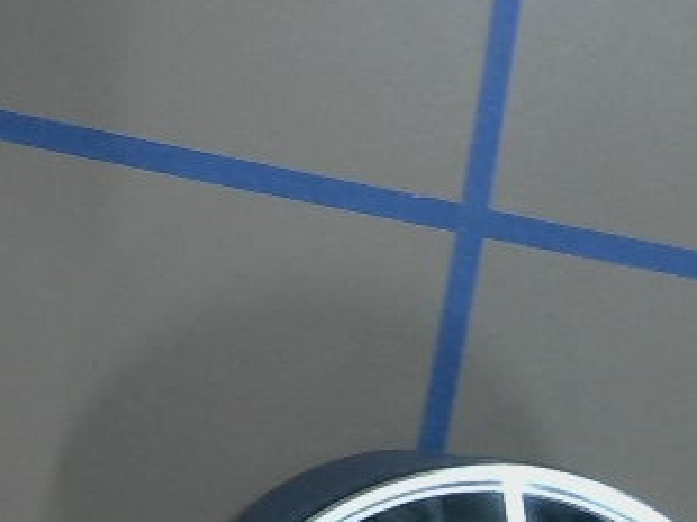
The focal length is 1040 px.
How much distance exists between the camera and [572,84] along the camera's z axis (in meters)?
0.381

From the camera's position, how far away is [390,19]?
0.369 metres

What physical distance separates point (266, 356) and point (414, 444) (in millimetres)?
60

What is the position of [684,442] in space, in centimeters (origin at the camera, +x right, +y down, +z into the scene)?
(11.8, 6.4, 38.0)

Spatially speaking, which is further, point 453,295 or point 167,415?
point 453,295

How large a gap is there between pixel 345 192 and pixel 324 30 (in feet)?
0.185

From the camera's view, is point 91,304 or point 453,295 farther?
point 453,295

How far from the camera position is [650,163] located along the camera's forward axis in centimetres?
38.5

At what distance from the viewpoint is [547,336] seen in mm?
373

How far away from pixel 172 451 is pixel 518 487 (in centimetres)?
11.8

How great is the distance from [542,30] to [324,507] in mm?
195

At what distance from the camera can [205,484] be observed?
1.134 feet

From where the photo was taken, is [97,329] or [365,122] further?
[365,122]

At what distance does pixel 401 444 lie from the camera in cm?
36.0

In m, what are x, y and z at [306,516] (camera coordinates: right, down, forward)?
(-0.011, 0.067, 0.271)

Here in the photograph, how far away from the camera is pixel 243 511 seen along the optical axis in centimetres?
34.7

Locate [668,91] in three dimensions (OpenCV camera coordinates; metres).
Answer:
(0.113, -0.060, 0.388)

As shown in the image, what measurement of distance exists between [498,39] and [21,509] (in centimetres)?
23.0

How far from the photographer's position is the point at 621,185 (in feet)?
1.254

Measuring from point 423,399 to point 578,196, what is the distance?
0.296 feet

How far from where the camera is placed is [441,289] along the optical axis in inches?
14.44
